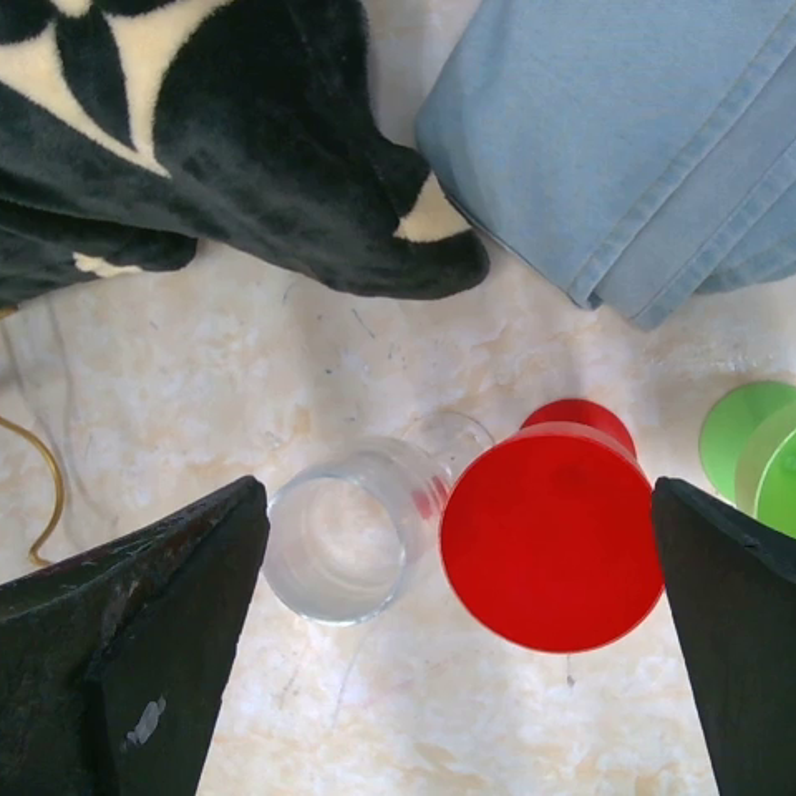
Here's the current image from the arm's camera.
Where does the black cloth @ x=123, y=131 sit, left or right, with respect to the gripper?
left
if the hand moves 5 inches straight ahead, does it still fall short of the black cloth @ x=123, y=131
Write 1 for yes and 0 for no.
1
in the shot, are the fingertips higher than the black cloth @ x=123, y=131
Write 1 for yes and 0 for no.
0
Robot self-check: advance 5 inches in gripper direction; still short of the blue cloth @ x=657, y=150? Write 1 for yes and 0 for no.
1
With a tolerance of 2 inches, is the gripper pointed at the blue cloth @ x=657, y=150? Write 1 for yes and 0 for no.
0
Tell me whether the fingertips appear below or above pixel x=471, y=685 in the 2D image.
above
